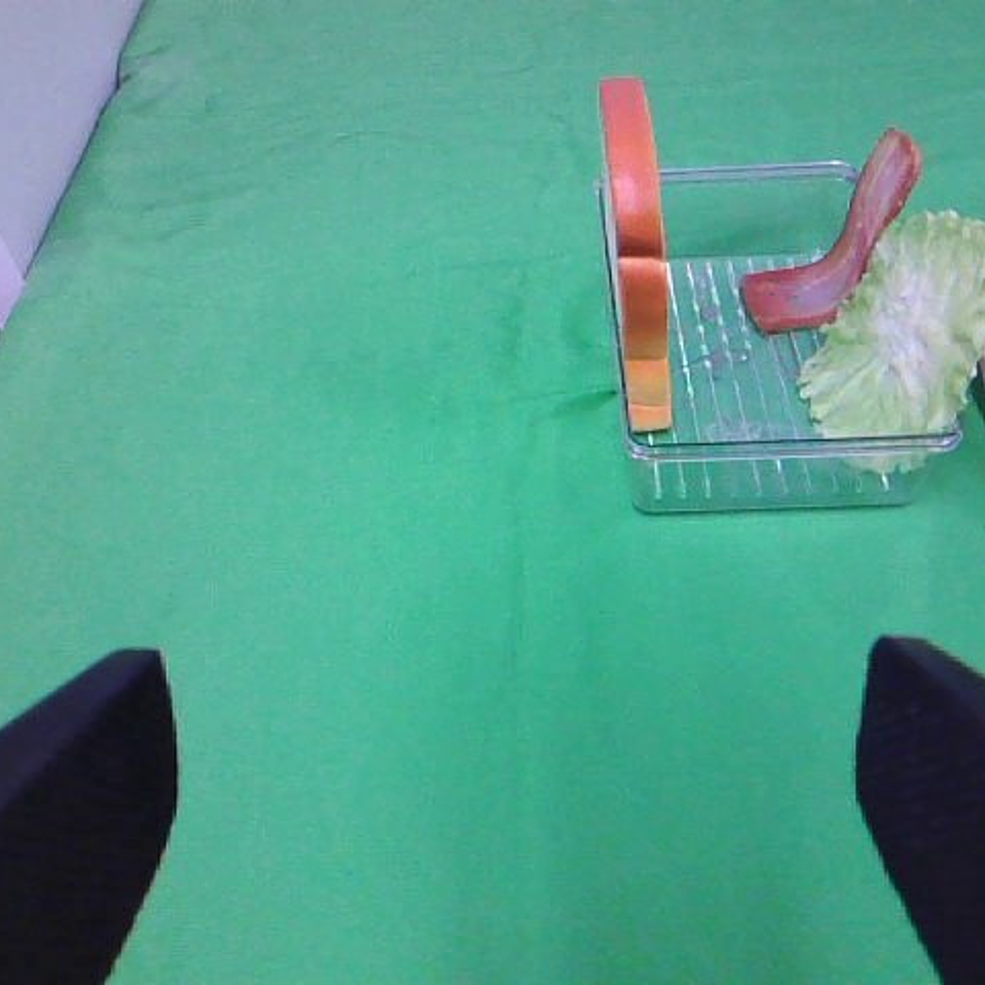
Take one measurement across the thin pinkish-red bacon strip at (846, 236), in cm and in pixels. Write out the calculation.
Real size ≈ 10.6 cm
Edges: (760, 327), (922, 158)
Size in pixels = √((922 − 760)² + (327 − 158)²) = 234 px
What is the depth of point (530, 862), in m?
0.347
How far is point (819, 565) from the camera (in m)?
0.421
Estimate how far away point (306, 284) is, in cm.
55.2
